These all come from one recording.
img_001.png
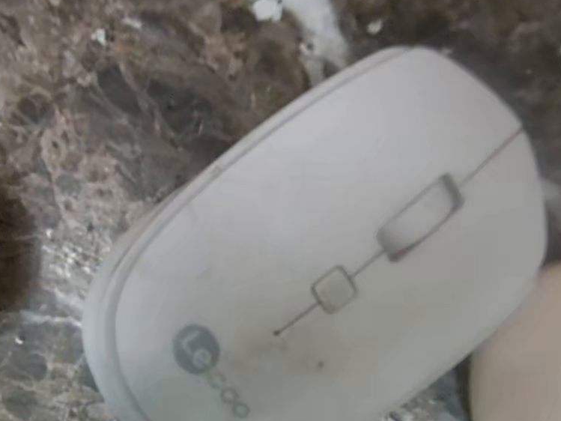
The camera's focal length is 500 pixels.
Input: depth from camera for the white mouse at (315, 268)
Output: Its depth is about 9.3 cm.
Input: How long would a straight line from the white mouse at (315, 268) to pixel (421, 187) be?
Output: The distance is about 2.3 cm.
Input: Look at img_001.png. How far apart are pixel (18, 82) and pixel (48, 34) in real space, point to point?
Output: The distance is about 1.2 cm.
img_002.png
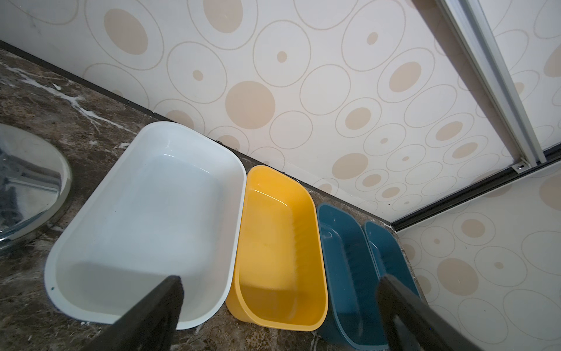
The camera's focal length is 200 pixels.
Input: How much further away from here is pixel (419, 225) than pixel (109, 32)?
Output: I'd say 47.2 cm.
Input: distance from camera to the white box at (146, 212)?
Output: Roughly 27.7 cm.
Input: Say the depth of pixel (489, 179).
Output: About 63.3 cm.
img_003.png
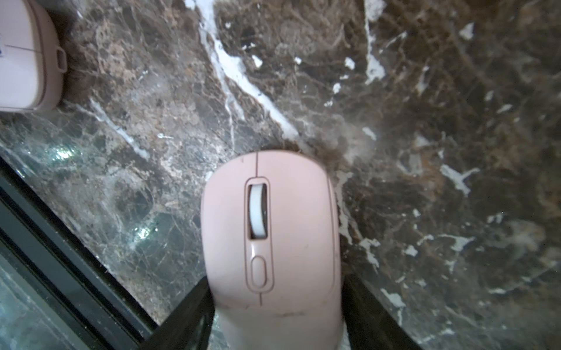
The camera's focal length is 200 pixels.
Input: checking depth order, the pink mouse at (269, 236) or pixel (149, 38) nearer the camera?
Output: Closer: the pink mouse at (269, 236)
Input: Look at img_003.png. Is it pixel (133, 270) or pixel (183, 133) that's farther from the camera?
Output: Pixel (133, 270) is deeper.
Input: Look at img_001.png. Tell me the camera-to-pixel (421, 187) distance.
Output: Depth: 9.7 cm.
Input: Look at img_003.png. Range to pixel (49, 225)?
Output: Looks like 13.6 cm.
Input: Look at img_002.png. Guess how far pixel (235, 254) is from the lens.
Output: I'd estimate 25.2 cm.
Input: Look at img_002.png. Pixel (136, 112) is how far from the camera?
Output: 35.4 cm, roughly.
